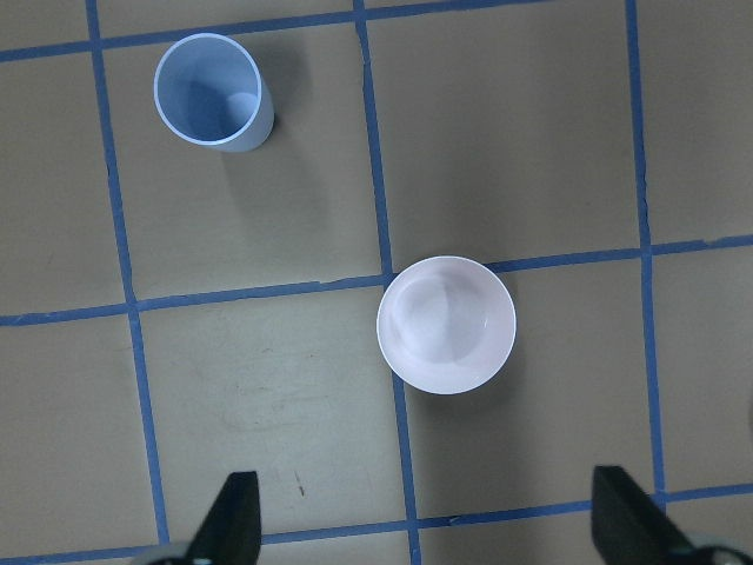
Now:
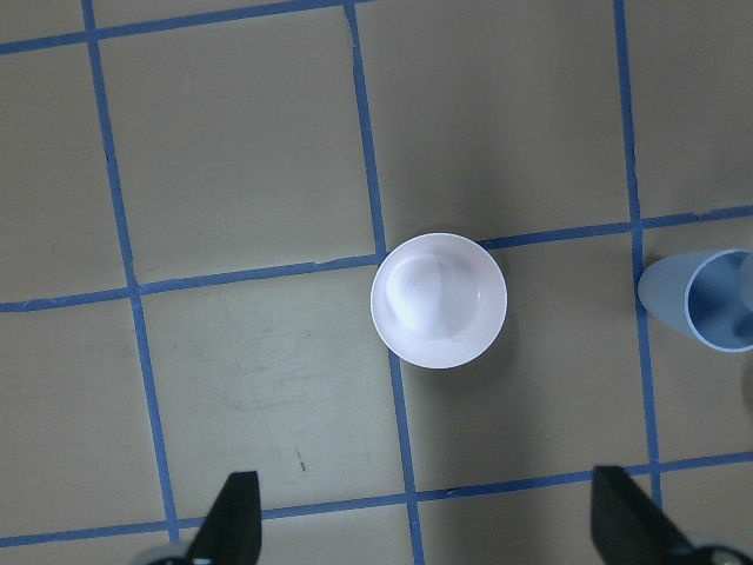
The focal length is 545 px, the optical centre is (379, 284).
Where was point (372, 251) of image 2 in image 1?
[378, 271]
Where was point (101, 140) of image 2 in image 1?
[103, 152]
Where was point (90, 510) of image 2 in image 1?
[79, 532]
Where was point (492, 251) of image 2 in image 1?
[500, 274]
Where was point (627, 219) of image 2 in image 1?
[637, 245]
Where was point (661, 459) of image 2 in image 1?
[667, 489]
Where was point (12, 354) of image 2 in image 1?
[3, 370]
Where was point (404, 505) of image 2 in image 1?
[404, 532]
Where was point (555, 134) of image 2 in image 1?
[567, 158]
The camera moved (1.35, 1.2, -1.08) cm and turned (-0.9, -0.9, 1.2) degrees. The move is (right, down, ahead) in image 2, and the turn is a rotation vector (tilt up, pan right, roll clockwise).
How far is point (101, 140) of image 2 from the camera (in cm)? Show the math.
Same point in image 1: (103, 152)
Lens distortion: small
Corrected for the turn = (103, 152) rotated by (0.9, 0.9, -1.2) degrees = (110, 150)
Shift in y = 150 - 140 = 10 px
Pixels from centre = 150 - 284 = -134 px
Depth = (focal length * move down - pixels from centre * move ahead) / shift = (545 * 1.2 - (-134) * (-1.08)) / 10 = (654 - 144.72) / 10 = 509.28 / 10 = 50.9 cm
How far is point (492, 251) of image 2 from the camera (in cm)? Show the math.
Same point in image 1: (500, 274)
Lens distortion: small
Corrected for the turn = (500, 274) rotated by (0.9, 0.9, -1.2) degrees = (509, 263)
Shift in x = 509 - 492 = 17 px
Pixels from centre = 509 - 379 = 130 px
Depth = (focal length * move right - pixels from centre * move ahead) / shift = (545 * 1.35 - 130 * (-1.08)) / 17 = (735.75 - (-140.4)) / 17 = 876.15 / 17 = 51.5 cm
